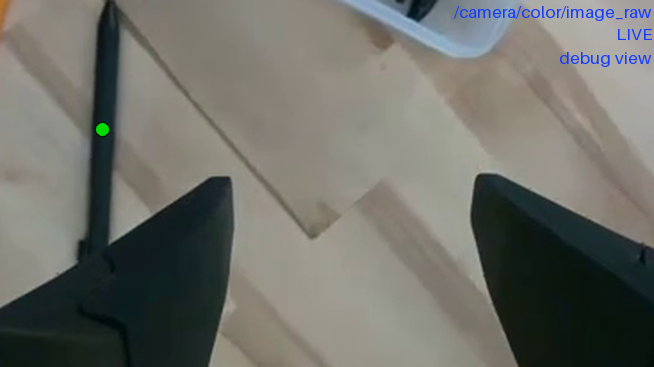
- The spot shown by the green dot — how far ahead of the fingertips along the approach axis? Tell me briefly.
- 0.134 metres more.
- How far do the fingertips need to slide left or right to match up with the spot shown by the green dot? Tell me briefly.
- Estimate: 0.101 metres to the left.
